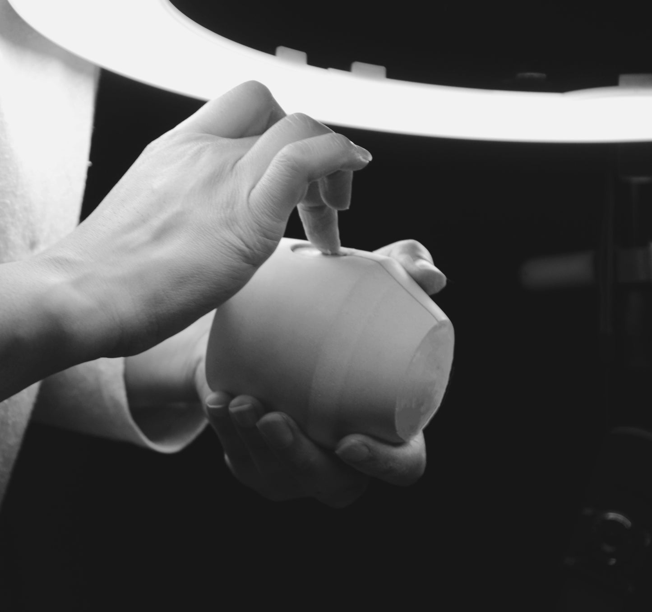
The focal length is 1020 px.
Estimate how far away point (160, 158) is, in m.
0.43
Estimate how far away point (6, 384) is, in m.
0.39
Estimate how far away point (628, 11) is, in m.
0.40
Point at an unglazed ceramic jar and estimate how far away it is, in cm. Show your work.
Location: (335, 344)
Opposite edges: (216, 316), (448, 371)
Apparent size = sqrt((448 - 216)**2 + (371 - 316)**2) = 238 px
Physical size ~ 10.8 cm
Depth = focal length * physical size / apparent size = 1020 * 10.8 / 238 = 46.3 cm
